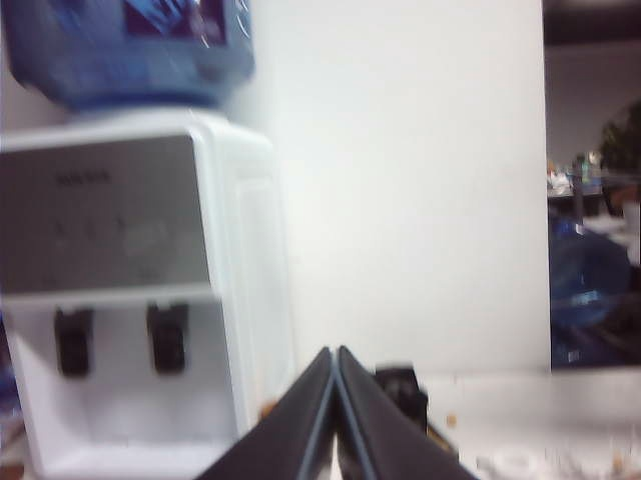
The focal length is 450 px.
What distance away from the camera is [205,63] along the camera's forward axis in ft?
1.57

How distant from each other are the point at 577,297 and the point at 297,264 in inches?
43.04

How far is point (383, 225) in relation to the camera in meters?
0.68

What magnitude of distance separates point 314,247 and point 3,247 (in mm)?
387

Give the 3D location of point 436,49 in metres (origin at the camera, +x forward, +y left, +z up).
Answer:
(0.623, -0.150, 0.258)

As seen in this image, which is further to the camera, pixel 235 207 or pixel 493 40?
pixel 493 40

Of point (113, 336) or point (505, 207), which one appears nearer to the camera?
point (113, 336)

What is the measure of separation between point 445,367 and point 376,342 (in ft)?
0.37

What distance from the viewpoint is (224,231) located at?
43.9cm

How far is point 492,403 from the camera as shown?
61.1cm

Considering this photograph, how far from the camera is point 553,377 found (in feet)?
2.19

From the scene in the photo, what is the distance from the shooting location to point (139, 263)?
435mm

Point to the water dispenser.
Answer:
(140, 301)

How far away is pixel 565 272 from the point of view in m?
1.39

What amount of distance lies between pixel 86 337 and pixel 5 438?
0.24m

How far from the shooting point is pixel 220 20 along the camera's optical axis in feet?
1.56

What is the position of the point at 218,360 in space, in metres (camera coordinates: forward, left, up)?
(0.498, 0.117, -0.133)

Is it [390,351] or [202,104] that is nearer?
[202,104]
